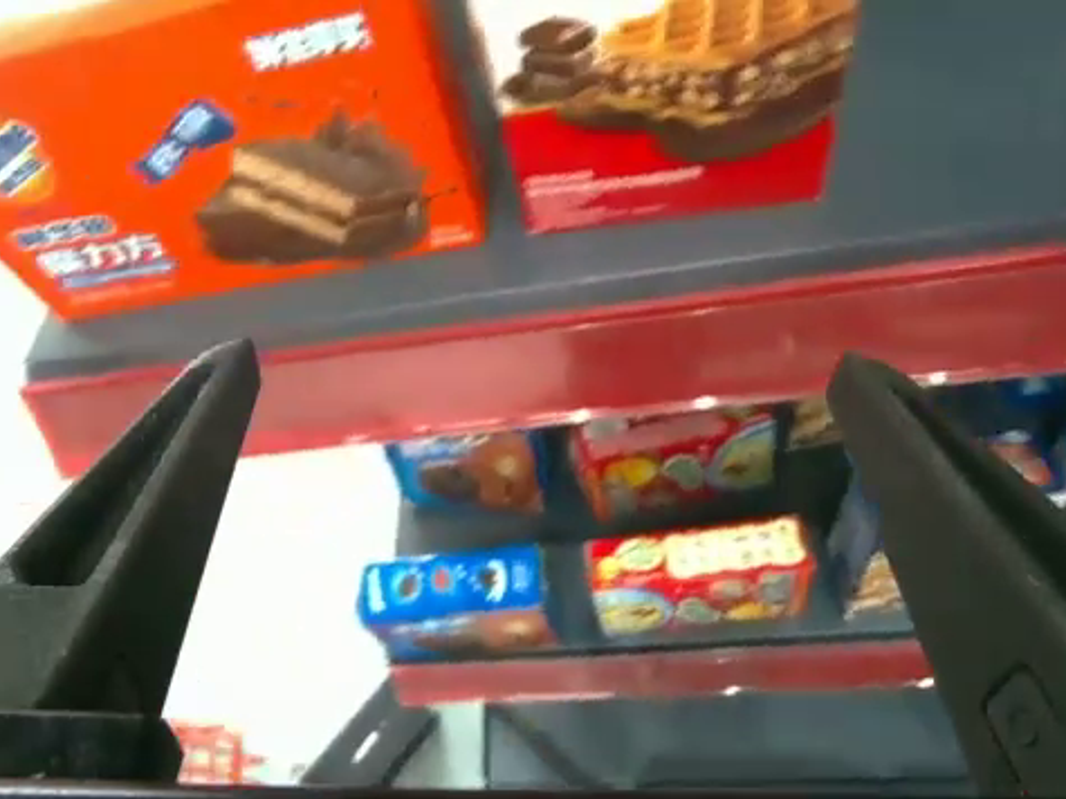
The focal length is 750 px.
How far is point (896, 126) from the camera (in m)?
0.233
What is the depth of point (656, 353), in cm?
22.7
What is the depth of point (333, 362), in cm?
23.6
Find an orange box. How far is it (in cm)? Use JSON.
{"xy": [178, 149], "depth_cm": 21.0}
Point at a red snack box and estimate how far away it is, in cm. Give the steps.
Pixel: (687, 580)
Edges: (593, 591), (813, 563)
Size in pixels = sqrt((813 - 593)^2 + (591 - 563)^2) = 222 px
True size: about 14.2 cm
Distance = focal length * true size / size in pixels = 750 * 14.2 / 222 = 48.0 cm
